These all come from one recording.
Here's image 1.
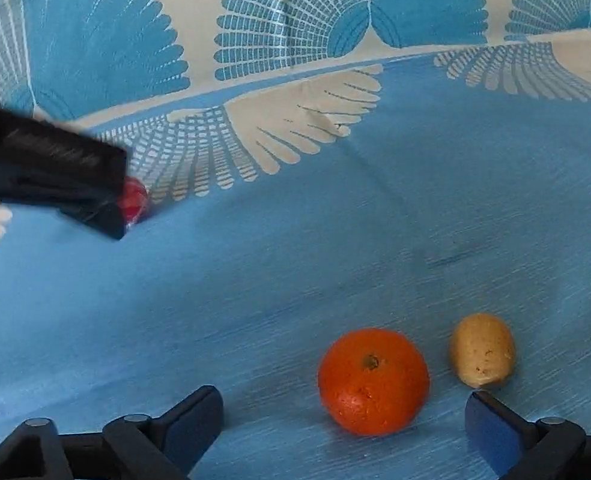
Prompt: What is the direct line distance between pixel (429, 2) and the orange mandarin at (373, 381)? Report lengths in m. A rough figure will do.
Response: They're about 0.38 m apart.

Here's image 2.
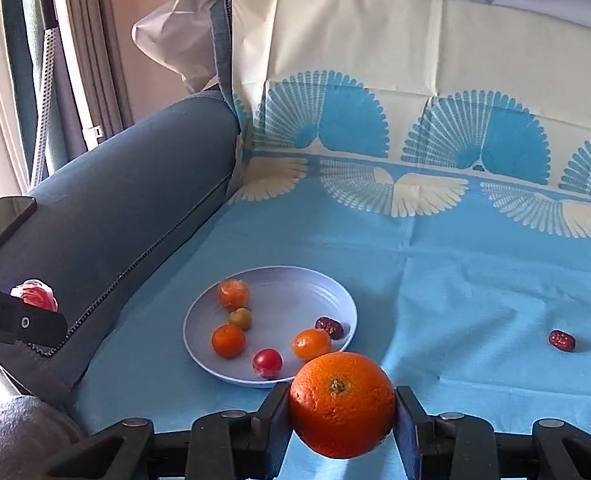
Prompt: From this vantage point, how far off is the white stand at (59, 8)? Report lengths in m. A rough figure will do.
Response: Depth: 0.79 m.

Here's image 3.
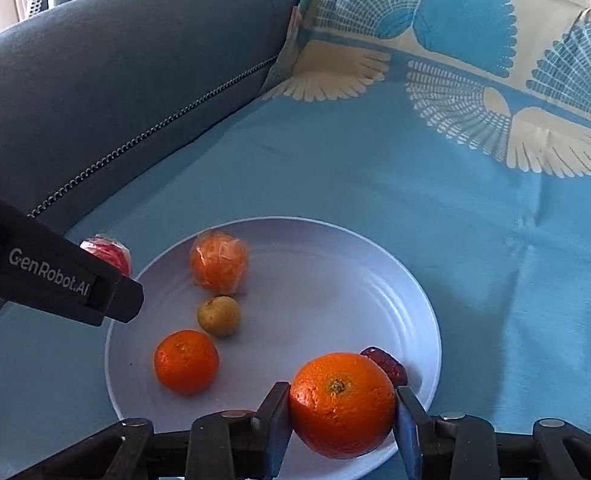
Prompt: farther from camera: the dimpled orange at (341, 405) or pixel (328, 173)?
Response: Pixel (328, 173) is the farther one.

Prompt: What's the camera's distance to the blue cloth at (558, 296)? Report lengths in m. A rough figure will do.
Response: The depth is 0.30 m.

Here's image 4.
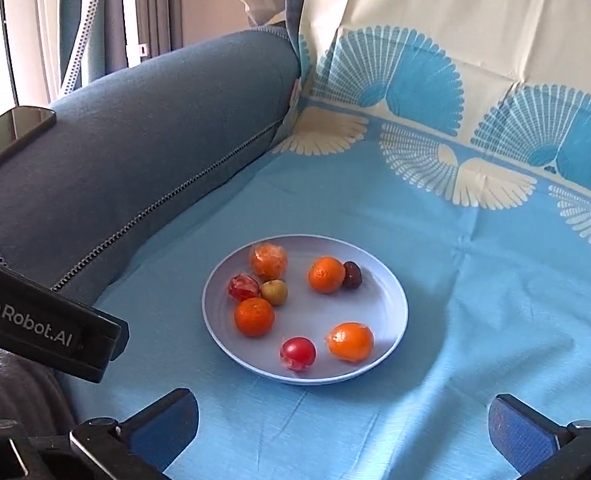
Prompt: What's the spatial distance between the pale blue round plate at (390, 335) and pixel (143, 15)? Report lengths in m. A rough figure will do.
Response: Close to 0.98 m.

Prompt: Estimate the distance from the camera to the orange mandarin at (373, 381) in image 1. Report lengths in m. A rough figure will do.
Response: Looks like 0.13 m.

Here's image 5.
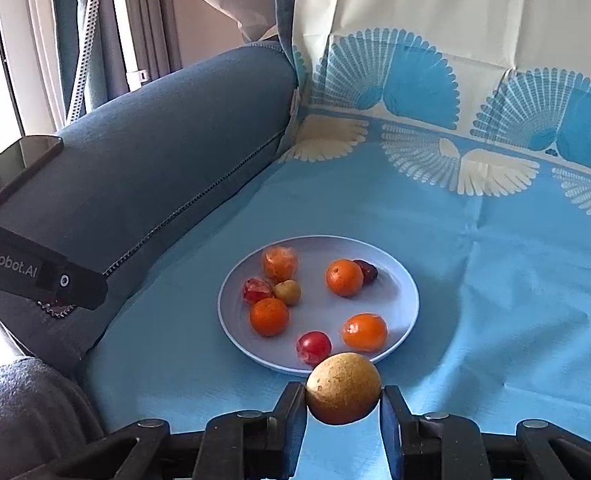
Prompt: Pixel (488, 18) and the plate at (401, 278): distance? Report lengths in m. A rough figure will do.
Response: Estimated: 0.48 m.

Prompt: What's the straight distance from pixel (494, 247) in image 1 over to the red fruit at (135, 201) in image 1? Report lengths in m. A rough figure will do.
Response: That's roughly 0.19 m.

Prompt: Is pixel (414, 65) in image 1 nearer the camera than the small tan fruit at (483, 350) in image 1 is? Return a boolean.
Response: False

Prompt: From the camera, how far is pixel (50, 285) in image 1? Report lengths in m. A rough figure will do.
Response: I'd estimate 0.23 m.

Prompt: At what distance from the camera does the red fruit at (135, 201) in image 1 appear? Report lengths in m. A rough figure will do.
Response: It's roughly 0.25 m from the lens.

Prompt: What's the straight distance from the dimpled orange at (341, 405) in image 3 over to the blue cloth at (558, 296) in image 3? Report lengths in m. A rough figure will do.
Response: 0.26 m

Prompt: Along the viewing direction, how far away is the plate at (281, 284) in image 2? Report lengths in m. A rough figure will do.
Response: Maybe 0.57 m.

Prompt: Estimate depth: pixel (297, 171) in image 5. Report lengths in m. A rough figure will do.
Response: 0.70 m.

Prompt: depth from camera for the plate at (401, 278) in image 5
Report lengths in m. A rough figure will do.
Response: Looks like 0.46 m.

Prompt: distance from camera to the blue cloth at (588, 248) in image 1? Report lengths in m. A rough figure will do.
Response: Estimated at 0.18 m.

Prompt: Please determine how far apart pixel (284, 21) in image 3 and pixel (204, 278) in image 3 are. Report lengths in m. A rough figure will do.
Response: Somewhere around 0.41 m.

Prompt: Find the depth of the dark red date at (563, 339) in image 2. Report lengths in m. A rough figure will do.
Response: Looks like 0.43 m.

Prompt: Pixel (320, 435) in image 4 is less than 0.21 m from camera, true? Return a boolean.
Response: False

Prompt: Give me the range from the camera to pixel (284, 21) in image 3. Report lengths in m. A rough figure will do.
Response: Its depth is about 0.54 m.

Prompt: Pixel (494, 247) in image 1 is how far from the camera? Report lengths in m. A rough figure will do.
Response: That's 0.19 m.

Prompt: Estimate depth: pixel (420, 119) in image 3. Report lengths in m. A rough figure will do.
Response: It's 0.48 m away.

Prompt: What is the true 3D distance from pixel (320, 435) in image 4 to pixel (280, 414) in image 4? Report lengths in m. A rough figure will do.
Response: About 0.04 m apart.

